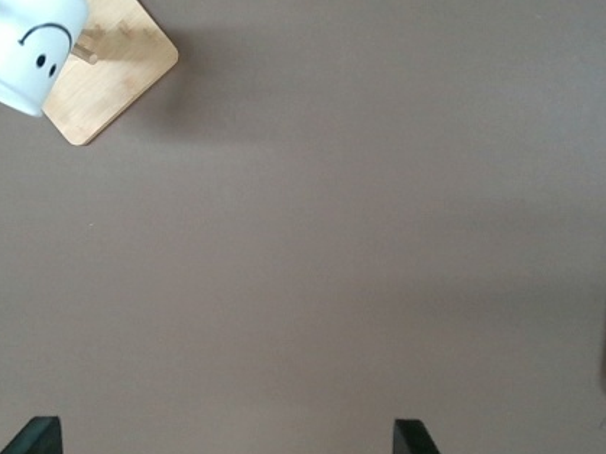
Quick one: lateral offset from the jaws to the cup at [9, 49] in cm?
Left: 14.4 centimetres.
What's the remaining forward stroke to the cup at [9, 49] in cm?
18.8 centimetres.
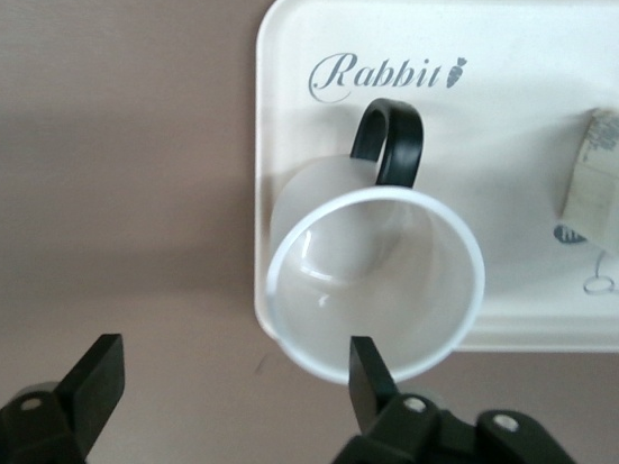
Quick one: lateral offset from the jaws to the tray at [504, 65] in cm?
Right: 14.4 centimetres.
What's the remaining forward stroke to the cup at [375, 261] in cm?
11.0 centimetres.
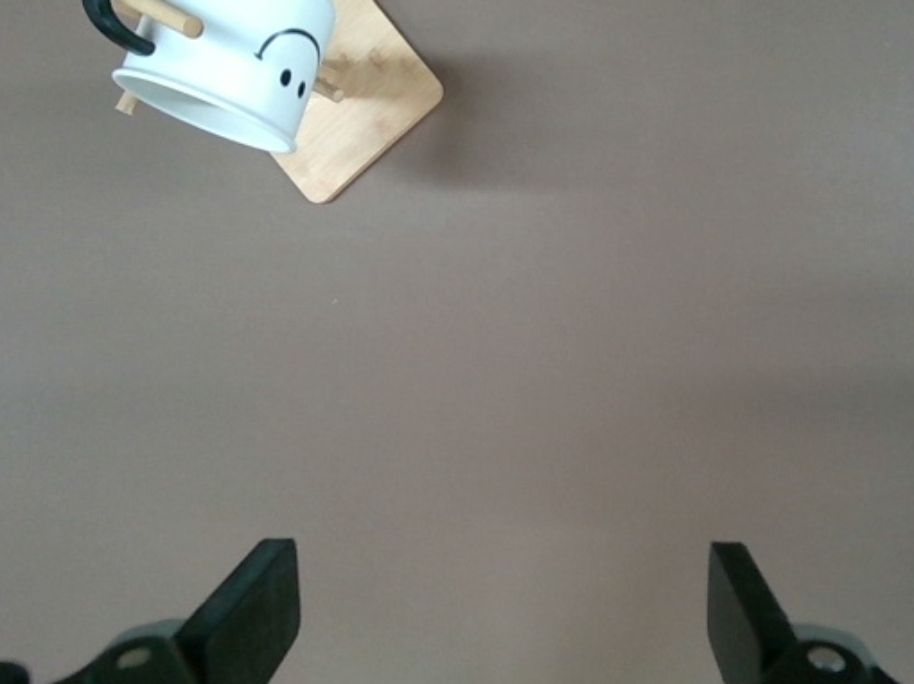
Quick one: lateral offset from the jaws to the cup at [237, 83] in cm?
Left: 14.1 centimetres.
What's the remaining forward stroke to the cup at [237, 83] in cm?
18.8 centimetres.
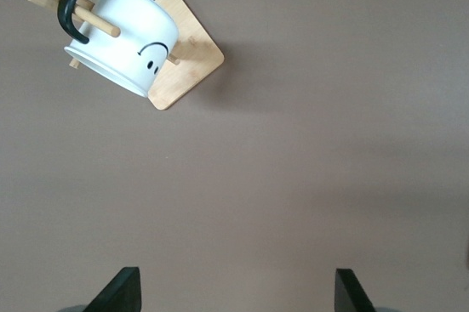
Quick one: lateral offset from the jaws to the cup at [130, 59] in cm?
Left: 11.7 centimetres.
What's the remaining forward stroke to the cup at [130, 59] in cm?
17.4 centimetres.
